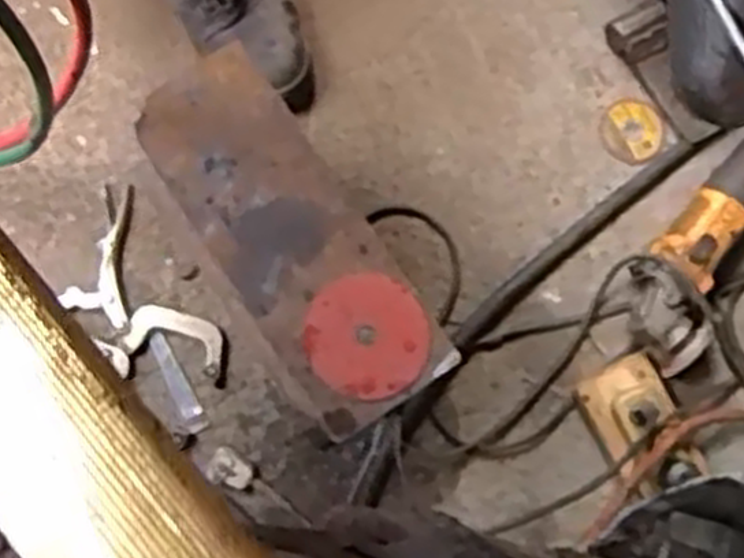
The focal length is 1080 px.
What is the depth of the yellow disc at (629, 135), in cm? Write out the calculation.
Edge pixels: (599, 131), (668, 131)
Physical size ~ 7.4 cm
Size in pixels = 668 - 599 = 69 px
Distance = focal length * physical size / size in pixels = 1080 * 7.4 / 69 = 115.8 cm
